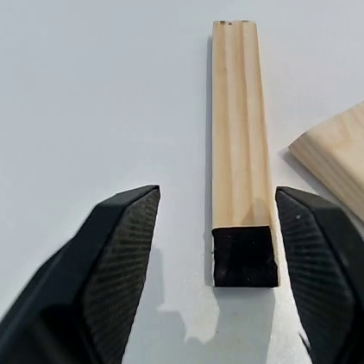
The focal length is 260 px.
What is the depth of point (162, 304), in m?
0.111
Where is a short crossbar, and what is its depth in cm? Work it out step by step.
Pixel: (240, 158)
Edges: (211, 155), (268, 153)
Apparent size = sqrt((268 - 211)**2 + (155 - 153)**2) = 57 px
Real size ~ 2.8 cm
Depth = focal length * real size / apparent size = 260 * 2.8 / 57 = 12.8 cm
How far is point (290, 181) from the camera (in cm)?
13.4
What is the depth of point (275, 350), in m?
0.104
